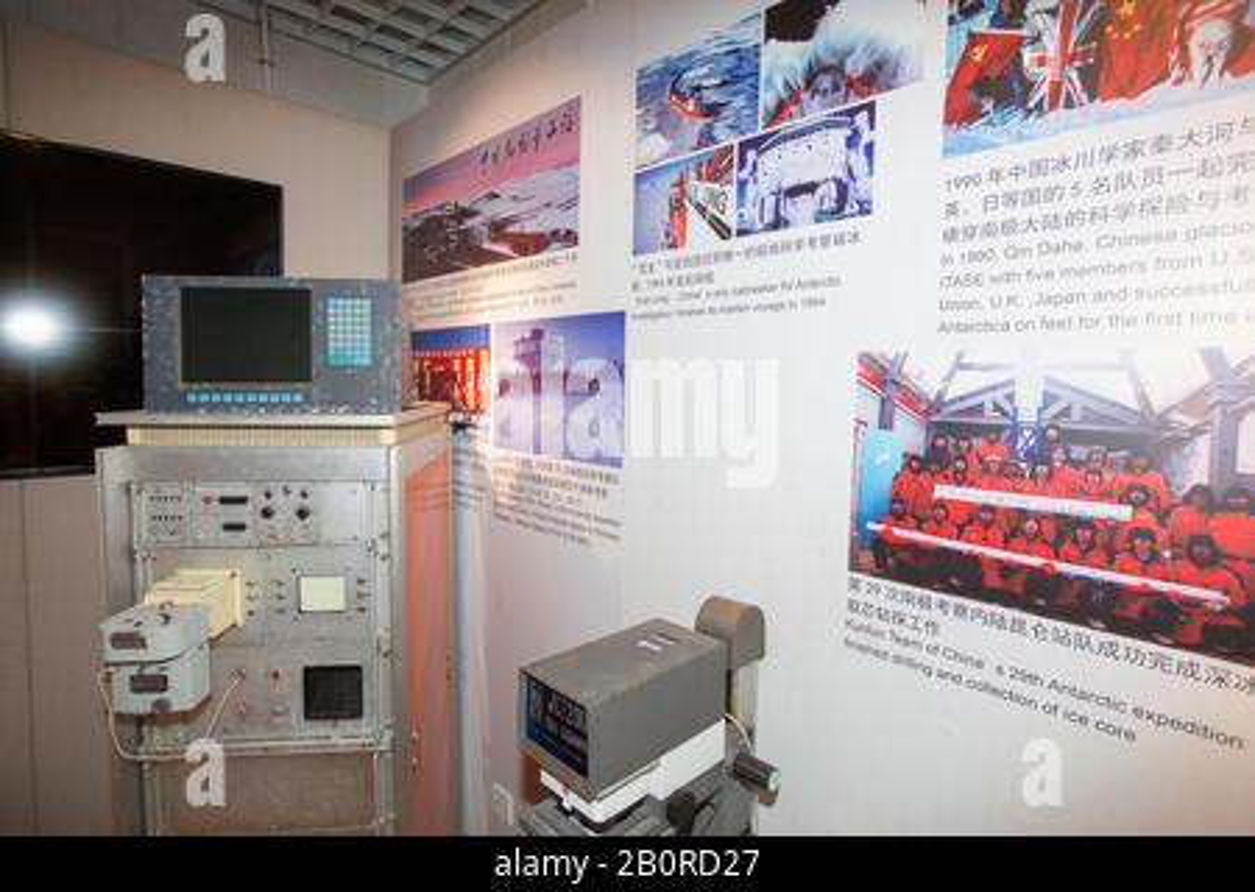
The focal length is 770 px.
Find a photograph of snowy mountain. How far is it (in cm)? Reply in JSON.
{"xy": [497, 199], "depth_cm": 173.4}
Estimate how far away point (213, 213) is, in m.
1.863
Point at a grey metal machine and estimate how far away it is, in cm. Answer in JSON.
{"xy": [277, 603], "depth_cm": 139.1}
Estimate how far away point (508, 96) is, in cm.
169.4
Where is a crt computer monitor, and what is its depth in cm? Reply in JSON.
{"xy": [271, 347], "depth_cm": 139.5}
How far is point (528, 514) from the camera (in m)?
1.683
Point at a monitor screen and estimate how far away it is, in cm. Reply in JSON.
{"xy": [246, 335], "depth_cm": 138.8}
